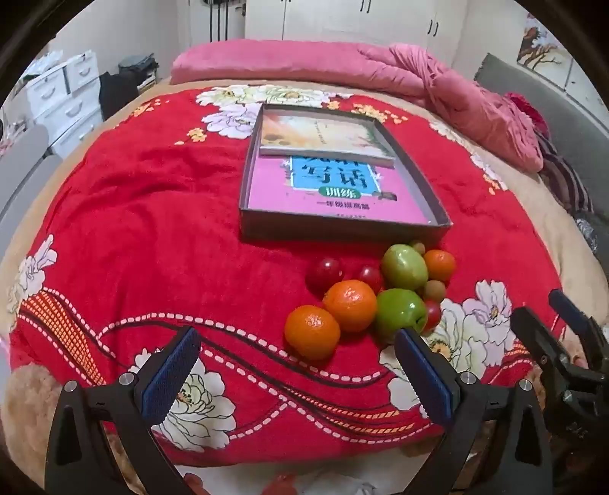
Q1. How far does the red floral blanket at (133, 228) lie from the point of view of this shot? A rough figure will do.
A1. 205 mm

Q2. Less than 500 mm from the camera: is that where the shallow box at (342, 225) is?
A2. yes

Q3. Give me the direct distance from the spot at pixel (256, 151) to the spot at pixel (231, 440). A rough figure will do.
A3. 330 mm

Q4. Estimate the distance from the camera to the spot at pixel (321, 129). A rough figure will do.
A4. 356 mm

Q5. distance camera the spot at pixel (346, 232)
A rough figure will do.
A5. 218 mm

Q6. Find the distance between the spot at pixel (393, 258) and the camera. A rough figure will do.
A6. 204 mm

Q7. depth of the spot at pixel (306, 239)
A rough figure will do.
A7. 224 mm

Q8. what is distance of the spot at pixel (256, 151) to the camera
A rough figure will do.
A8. 296 mm

